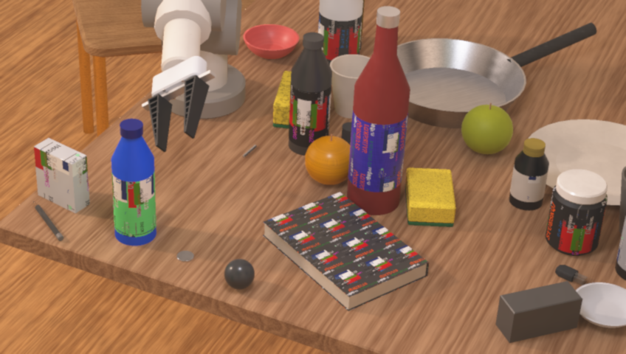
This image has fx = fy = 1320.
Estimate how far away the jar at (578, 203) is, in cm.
177.0
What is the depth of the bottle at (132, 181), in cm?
172.9
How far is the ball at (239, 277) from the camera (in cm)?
171.6
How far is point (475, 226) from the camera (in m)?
1.854
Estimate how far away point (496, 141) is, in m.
1.973
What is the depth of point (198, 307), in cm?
172.2
